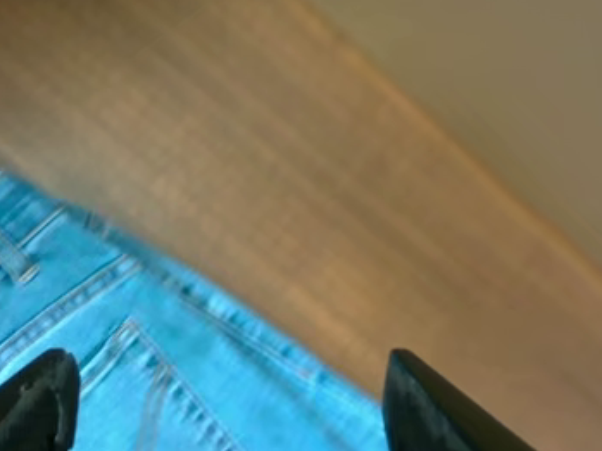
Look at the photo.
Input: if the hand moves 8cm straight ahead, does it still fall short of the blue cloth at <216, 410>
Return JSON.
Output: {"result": true}
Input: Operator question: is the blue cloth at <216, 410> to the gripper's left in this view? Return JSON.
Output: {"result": true}
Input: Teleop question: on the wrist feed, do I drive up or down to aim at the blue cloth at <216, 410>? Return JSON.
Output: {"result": "down"}
